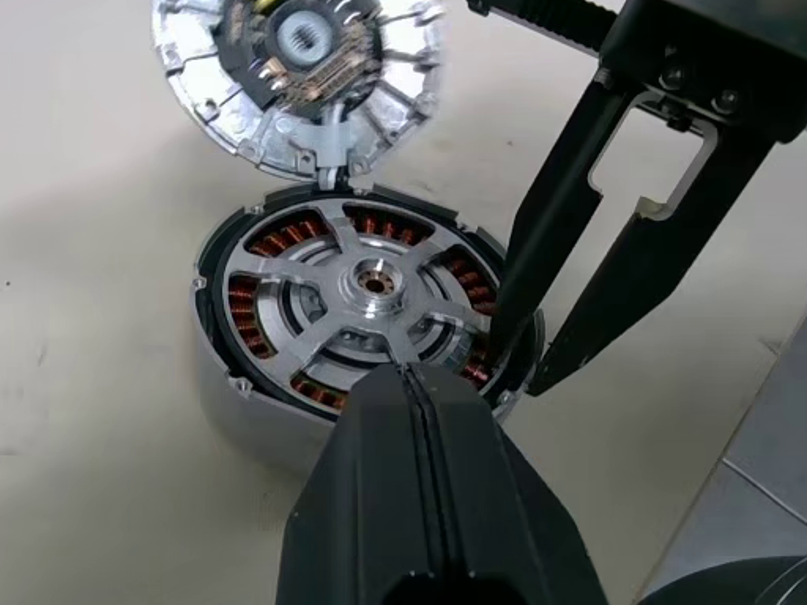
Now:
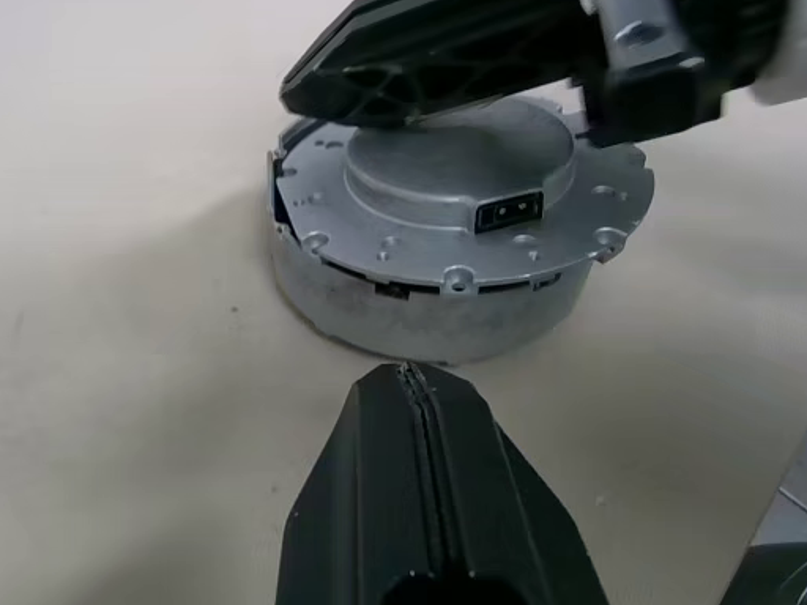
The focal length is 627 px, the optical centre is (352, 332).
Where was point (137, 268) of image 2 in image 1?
[135, 332]
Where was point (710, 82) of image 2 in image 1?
moved
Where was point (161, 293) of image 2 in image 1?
[157, 356]
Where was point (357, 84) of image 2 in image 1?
moved
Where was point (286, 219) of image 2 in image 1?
moved
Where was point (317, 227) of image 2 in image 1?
moved
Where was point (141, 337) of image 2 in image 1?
[138, 399]
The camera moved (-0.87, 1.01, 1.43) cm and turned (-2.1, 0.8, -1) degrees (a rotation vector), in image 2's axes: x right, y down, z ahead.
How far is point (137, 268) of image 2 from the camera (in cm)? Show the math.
Match in image 1: (135, 332)
Lens distortion: small
Corrected for the turn = (135, 332) rotated by (2.1, -0.8, 1) degrees = (125, 305)
Parallax in y = 305 - 268 = 37 px
Pixels from centre = 305 - 332 = -27 px
Depth = (focal length * move down - pixels from centre * move ahead) / parallax = (627 * 1.01 - (-27) * 1.43) / 37 = (633.27 - (-38.61)) / 37 = 671.88 / 37 = 18.2 cm
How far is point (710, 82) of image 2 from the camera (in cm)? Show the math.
Match in image 1: it moved, so can't triangulate
Depth by eye ~ 11.3 cm
